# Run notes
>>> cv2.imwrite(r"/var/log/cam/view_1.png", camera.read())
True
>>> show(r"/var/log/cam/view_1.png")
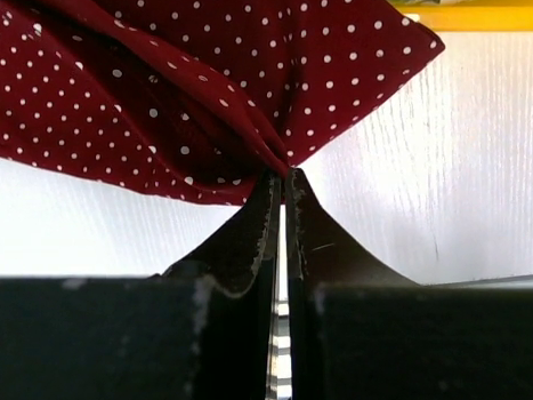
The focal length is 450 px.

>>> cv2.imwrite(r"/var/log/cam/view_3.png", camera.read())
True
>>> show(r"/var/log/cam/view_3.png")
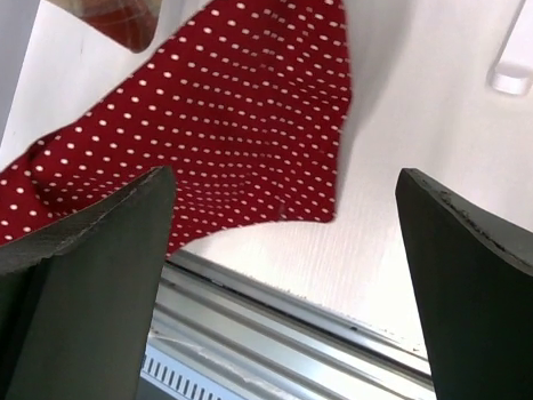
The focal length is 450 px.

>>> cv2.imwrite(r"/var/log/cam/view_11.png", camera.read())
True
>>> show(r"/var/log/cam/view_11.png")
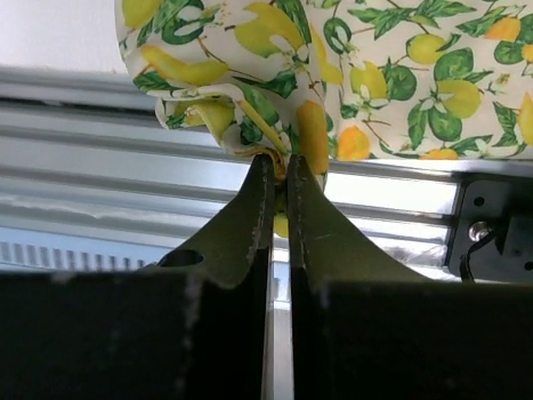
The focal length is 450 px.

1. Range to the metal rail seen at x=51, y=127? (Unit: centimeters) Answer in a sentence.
It's about 31.7 cm away.
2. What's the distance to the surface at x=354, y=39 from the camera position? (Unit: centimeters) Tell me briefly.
Maybe 23.2 cm.
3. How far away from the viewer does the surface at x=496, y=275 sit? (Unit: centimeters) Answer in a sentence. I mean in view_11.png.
It's 28.3 cm away.
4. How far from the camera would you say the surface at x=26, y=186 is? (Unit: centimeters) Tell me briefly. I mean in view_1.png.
Looks like 33.5 cm.
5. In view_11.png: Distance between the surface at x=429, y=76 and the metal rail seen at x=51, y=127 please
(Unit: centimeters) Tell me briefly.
Looks like 26.6 cm.
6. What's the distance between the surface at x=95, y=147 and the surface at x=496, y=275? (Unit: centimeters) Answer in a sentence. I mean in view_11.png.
It comes to 29.7 cm.
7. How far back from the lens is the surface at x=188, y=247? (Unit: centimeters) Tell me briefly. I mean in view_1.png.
About 33.8 cm.
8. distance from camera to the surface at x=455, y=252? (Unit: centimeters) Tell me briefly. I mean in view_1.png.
32.2 cm or so.
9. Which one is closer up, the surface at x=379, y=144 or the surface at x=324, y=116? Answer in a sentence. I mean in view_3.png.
I'd say the surface at x=324, y=116.
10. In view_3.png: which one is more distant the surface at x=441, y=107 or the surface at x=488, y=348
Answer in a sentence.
That's the surface at x=441, y=107.
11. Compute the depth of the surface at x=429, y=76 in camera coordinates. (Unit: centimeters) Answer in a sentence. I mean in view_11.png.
The surface at x=429, y=76 sits about 23.9 cm away.
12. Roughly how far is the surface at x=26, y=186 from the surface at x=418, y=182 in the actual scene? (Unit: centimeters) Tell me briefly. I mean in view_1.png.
Looks like 29.5 cm.
